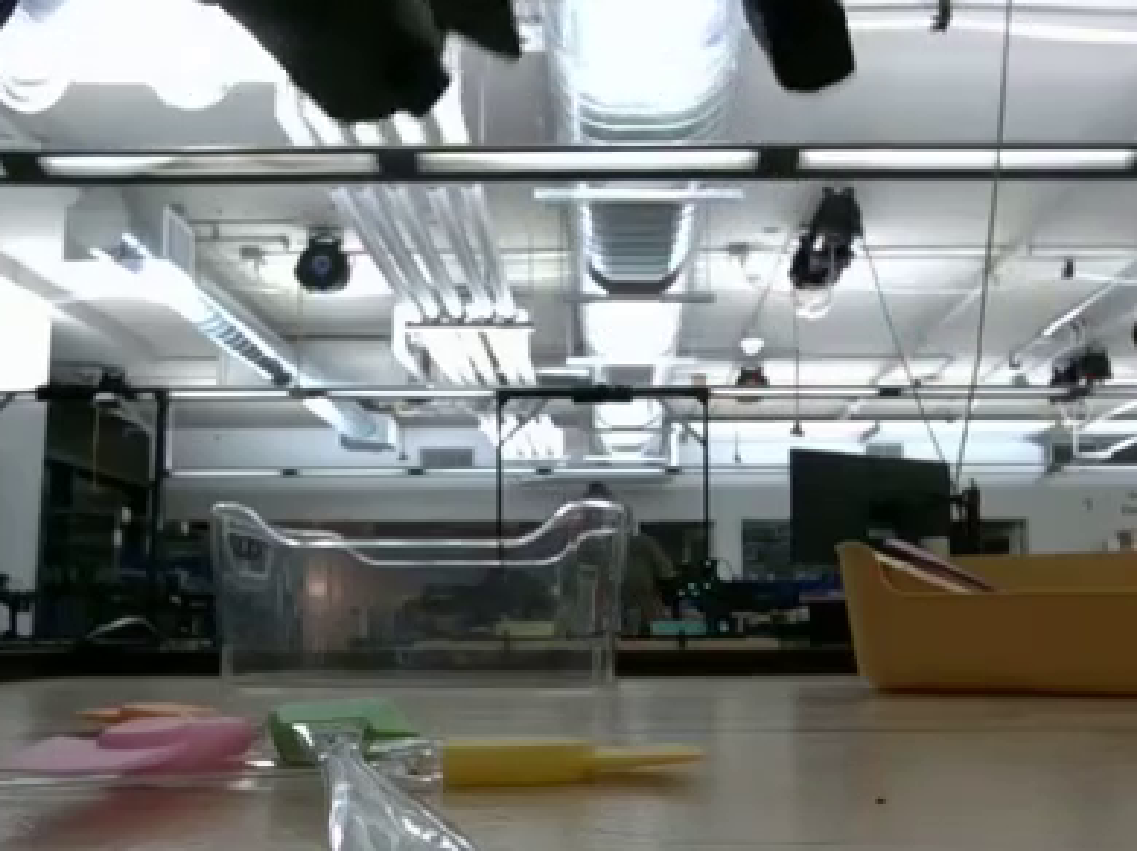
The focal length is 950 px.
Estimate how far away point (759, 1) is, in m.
0.363
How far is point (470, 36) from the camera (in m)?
0.297
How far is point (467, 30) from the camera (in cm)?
29.4
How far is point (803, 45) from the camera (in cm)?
34.9
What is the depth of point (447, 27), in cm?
29.4
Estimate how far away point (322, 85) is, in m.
0.313
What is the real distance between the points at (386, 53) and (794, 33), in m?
0.148
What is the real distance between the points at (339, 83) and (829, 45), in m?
0.174
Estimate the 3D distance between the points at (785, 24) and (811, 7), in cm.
1.6
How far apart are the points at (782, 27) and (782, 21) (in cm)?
0.2
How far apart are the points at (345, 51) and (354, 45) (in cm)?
0.3
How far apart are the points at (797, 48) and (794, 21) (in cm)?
0.9
